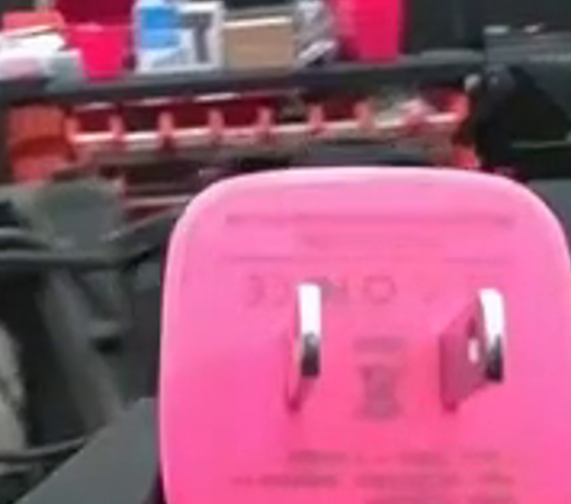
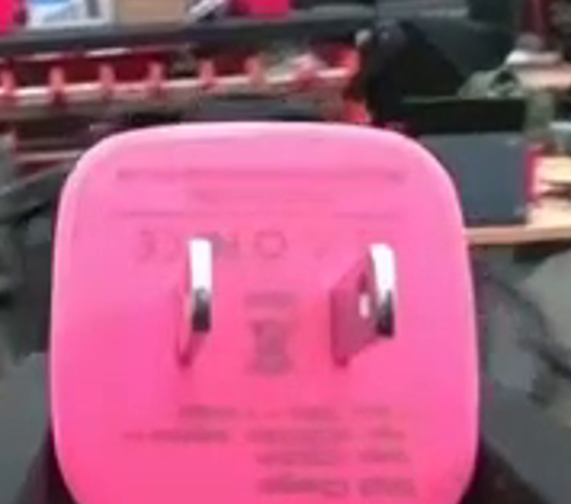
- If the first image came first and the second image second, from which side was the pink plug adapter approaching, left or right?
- right
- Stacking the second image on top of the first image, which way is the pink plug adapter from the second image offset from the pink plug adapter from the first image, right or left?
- left
